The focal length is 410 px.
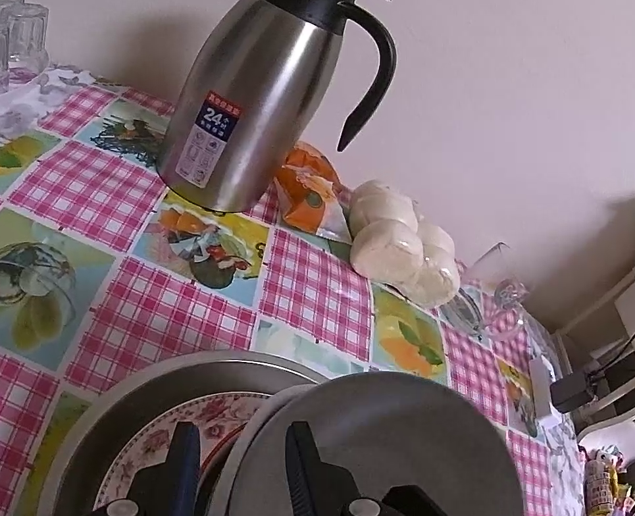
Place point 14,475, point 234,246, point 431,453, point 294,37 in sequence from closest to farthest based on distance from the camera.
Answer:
point 431,453 < point 14,475 < point 294,37 < point 234,246

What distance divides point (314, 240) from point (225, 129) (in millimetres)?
170

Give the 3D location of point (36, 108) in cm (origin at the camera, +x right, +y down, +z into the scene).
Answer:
(-31.3, -19.4, 36.9)

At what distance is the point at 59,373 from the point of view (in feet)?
0.710

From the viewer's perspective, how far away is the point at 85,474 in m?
0.144

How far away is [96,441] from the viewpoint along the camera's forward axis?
0.514ft

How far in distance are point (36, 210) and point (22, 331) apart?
0.121 metres

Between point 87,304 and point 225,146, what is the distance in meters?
0.187

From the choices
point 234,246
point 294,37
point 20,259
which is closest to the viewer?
point 20,259

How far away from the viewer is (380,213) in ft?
1.523

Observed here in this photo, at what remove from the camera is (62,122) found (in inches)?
14.76

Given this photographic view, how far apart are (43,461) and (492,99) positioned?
0.657m

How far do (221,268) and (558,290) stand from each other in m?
0.722

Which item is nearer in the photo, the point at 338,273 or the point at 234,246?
the point at 234,246

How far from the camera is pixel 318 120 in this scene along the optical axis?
1.834 feet

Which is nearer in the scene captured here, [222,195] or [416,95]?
[222,195]

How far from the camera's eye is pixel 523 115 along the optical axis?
1.767 feet

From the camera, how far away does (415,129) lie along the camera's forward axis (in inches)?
22.28

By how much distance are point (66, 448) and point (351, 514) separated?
5.88 inches

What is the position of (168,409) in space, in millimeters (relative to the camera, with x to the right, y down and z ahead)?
(-78, 79, 192)

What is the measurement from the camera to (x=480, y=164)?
23.42 inches

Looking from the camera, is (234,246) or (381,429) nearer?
(381,429)

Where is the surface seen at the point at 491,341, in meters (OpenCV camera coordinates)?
(0.272, 0.115, 0.574)
